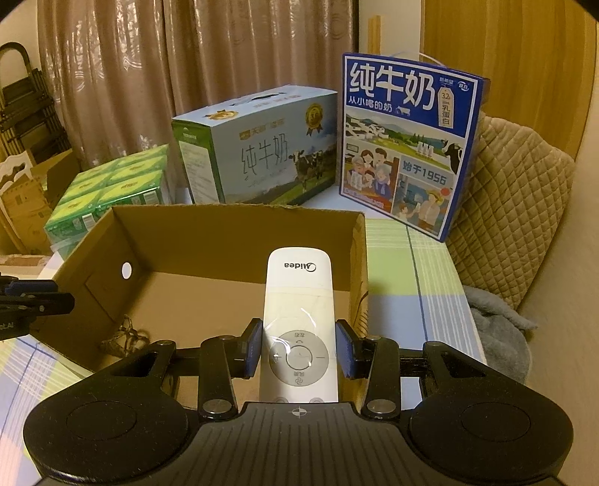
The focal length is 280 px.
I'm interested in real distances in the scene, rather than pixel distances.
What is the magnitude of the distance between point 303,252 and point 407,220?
1.167 feet

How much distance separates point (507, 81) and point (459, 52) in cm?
12.2

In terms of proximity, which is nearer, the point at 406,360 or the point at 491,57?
the point at 406,360

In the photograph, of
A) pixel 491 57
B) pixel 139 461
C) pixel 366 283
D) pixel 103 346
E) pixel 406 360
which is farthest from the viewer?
pixel 491 57

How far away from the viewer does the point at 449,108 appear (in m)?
0.30

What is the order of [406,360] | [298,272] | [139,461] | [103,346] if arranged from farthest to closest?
[103,346] → [298,272] → [406,360] → [139,461]

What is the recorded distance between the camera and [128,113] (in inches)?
46.69

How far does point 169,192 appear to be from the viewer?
0.48m

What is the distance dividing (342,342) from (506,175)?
54.9cm

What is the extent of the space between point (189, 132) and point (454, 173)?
385 mm

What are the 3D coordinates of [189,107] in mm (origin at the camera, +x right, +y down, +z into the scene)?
(-525, -733, 1133)

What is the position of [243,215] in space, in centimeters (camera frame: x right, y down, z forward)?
(-6.1, -4.8, 30.3)

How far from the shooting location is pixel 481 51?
0.33 meters

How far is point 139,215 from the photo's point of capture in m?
0.32

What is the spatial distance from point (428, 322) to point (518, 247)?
0.43 meters

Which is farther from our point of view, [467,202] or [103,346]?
[467,202]

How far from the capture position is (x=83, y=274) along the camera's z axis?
27.5 centimetres

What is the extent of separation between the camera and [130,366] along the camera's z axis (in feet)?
0.23

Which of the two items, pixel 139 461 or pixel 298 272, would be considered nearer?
pixel 139 461

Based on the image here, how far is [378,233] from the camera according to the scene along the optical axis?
18.03 inches

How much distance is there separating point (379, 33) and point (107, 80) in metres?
1.38

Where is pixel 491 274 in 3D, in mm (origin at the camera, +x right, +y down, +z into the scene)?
(485, 39, 587)

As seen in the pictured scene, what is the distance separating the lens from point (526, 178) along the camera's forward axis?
0.43 meters
